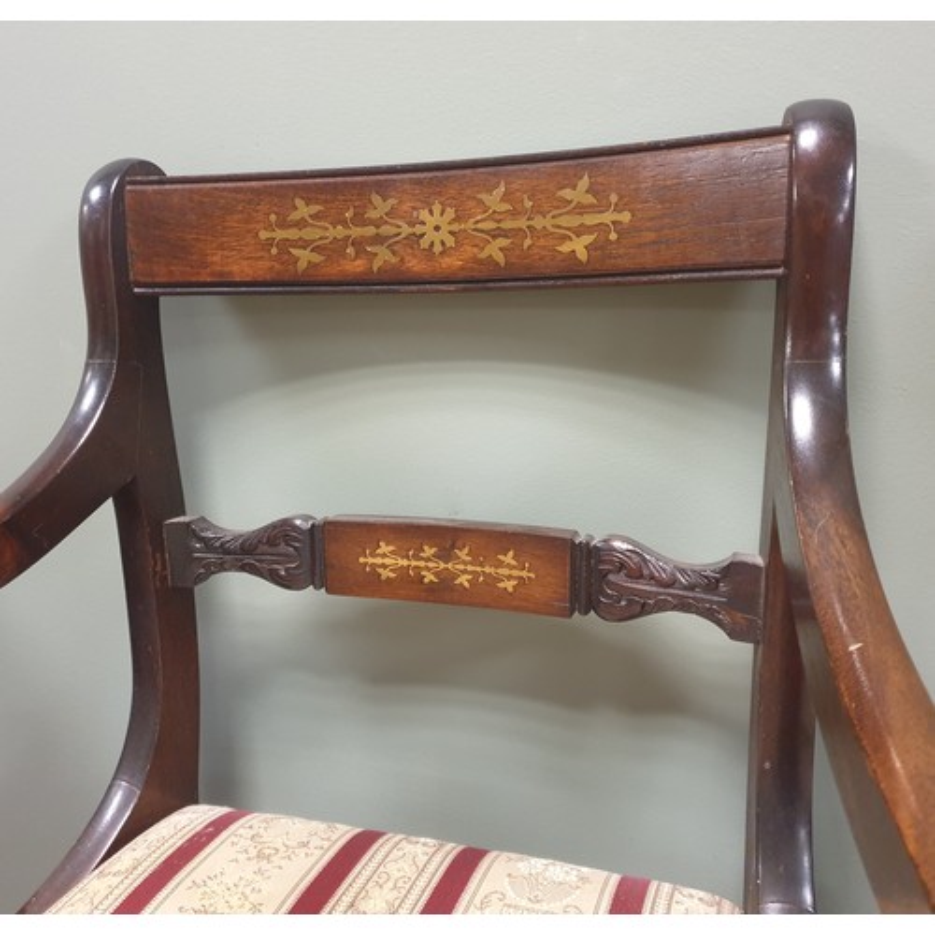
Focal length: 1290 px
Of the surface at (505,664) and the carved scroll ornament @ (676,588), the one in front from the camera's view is the carved scroll ornament @ (676,588).
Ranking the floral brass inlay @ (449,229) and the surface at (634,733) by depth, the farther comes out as the surface at (634,733).
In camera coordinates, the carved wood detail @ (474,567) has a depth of 84.1 cm.
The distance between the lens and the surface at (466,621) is 98.6 cm.
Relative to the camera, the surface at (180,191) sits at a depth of 85.3 cm.
